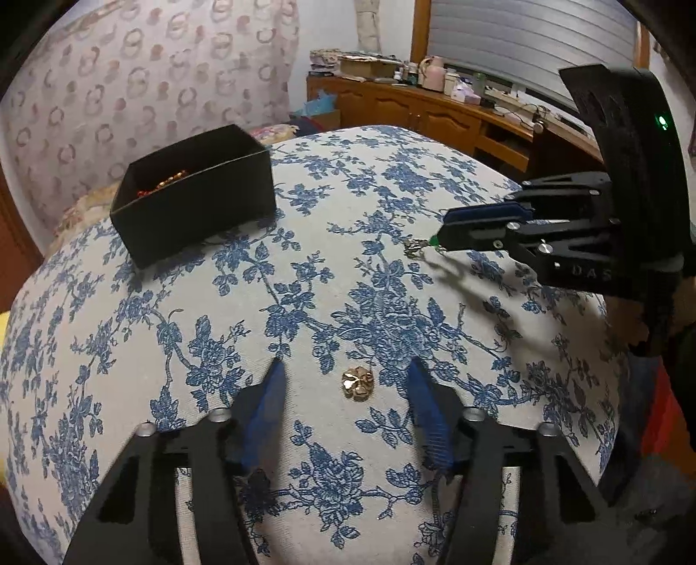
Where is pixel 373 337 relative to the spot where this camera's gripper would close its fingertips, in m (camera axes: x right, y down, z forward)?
(0.014, -0.012, 0.011)

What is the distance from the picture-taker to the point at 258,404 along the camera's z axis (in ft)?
0.271

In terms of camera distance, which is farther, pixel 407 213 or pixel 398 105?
pixel 398 105

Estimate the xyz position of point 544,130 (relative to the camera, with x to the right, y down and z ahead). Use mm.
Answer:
(502, -423, 443)

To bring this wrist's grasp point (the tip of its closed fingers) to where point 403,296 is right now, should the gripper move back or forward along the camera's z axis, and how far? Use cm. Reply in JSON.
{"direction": "forward", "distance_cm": 3.0}

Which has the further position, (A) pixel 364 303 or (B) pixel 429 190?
(B) pixel 429 190

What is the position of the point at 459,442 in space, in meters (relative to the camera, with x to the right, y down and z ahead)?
(0.033, 0.043, 0.066)

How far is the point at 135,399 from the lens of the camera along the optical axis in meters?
0.107

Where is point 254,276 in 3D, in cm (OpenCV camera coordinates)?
(-6.0, -1.3, 16.6)

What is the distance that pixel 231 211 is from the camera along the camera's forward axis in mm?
186

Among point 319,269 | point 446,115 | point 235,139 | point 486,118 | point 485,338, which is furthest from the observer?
point 446,115

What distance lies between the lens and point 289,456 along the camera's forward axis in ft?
0.332

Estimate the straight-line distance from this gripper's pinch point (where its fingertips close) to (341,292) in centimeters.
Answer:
4.8

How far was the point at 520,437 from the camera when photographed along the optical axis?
0.063m

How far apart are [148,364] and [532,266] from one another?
0.211m

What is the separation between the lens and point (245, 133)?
206mm

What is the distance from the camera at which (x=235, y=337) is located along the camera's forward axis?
5.41 inches

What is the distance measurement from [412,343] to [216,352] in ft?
0.350

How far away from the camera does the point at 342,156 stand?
0.292 metres

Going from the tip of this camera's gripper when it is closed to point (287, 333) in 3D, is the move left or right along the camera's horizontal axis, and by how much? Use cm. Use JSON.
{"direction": "left", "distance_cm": 3.2}

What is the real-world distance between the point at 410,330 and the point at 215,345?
0.109 meters

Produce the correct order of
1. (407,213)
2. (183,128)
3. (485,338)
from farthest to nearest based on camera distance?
1. (183,128)
2. (407,213)
3. (485,338)

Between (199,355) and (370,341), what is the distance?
9.5 cm

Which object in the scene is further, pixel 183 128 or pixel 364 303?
pixel 183 128

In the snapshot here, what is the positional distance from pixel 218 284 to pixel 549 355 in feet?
0.727

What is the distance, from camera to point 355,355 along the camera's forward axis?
0.135m

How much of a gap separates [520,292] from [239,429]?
193mm
